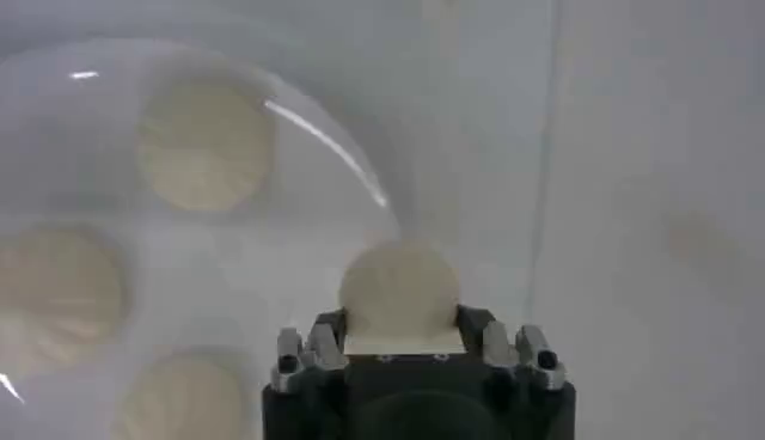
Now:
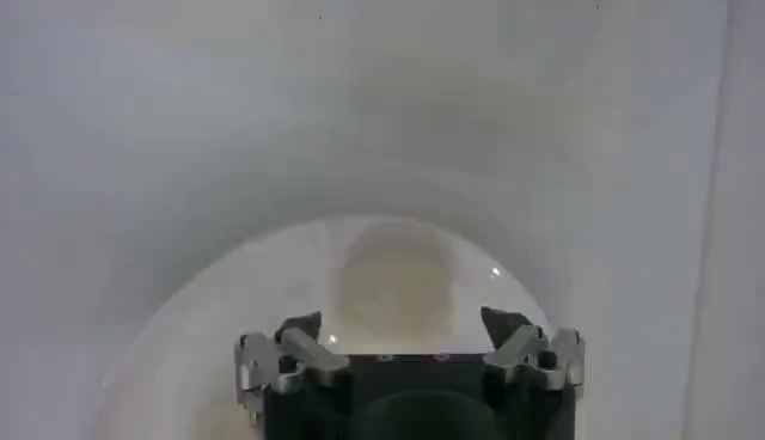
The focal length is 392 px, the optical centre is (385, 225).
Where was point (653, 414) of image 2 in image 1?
[482, 275]
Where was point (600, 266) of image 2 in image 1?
[427, 134]
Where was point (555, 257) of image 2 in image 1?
[380, 121]
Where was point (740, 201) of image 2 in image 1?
[556, 84]
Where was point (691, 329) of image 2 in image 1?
[517, 201]
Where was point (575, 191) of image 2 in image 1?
[400, 60]
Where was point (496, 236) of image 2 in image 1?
[317, 94]
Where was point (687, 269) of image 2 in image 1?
[513, 146]
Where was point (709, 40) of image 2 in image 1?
out of view
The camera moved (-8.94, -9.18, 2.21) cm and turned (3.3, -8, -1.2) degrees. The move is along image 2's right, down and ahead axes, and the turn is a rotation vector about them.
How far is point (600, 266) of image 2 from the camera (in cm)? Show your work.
Match in image 1: (427, 134)
Lens distortion: small
Corrected for the turn = (427, 134) rotated by (-3.3, 8, 1.2) degrees = (484, 157)
Disparity in x = 484 - 600 = -116 px
Pixels from centre = 484 - 385 = 99 px
Depth = (focal length * move right - pixels from centre * move ahead) / disparity = (392 * (-8.94) - 99 * 2.21) / (-116) = (-3504.48 - 218.79) / (-116) = -3723.27 / (-116) = 32.1 cm
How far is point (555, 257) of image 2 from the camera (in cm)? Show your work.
Match in image 1: (380, 121)
Lens distortion: small
Corrected for the turn = (380, 121) rotated by (-3.3, 8, 1.2) degrees = (437, 145)
Disparity in x = 437 - 555 = -118 px
Pixels from centre = 437 - 385 = 52 px
Depth = (focal length * move right - pixels from centre * move ahead) / disparity = (392 * (-8.94) - 52 * 2.21) / (-118) = (-3504.48 - 114.92) / (-118) = -3619.4 / (-118) = 30.7 cm
